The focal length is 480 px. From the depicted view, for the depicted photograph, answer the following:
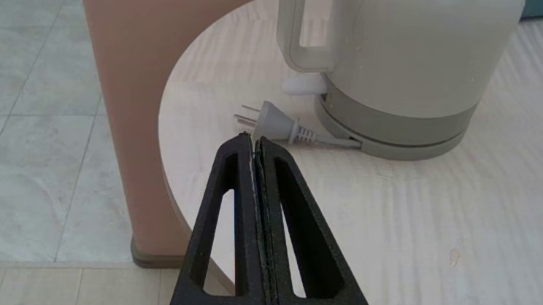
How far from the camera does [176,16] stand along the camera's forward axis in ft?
2.42

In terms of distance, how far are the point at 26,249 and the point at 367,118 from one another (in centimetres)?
108.5

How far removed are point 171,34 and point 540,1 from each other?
49.8 centimetres

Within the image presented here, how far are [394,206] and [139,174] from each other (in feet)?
2.26

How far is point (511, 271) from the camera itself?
0.36m

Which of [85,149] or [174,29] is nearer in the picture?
[174,29]

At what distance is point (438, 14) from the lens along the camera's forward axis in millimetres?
355

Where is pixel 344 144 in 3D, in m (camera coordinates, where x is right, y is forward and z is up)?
(0.063, 0.438, 0.007)

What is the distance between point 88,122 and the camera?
154.6 centimetres

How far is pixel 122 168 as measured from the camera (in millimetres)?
959

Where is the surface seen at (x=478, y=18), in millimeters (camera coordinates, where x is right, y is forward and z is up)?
(143, 359, 94)

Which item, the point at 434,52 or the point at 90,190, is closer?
the point at 434,52

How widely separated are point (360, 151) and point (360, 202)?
2.43 inches

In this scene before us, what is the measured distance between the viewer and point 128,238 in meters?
1.24

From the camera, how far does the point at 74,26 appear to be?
1976 mm

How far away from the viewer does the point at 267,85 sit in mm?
498

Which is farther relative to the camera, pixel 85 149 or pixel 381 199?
pixel 85 149
